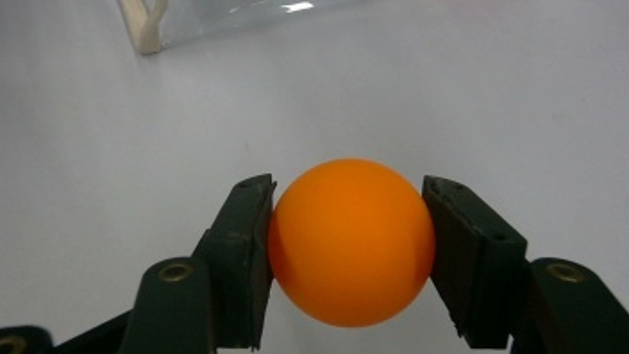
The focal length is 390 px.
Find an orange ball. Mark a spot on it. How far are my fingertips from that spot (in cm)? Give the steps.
Where the fingertips would meet: pixel (346, 206), depth ≈ 11.2 cm
Orange ball: pixel (351, 231), depth ≈ 6.9 cm
Ahead = object depth − fingertip depth = 6.9 − 11.2 = -4.3 cm
Right of the fingertips ≈ -0.3 cm
Down from the fingertips ≈ 0.2 cm
Distance = √(ahead² + right² + down²) = √((-4.3)² + (-0.3)² + 0.2²) = 4.3 cm
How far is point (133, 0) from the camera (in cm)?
19.4
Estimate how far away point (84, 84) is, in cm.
18.2
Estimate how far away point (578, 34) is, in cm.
22.1
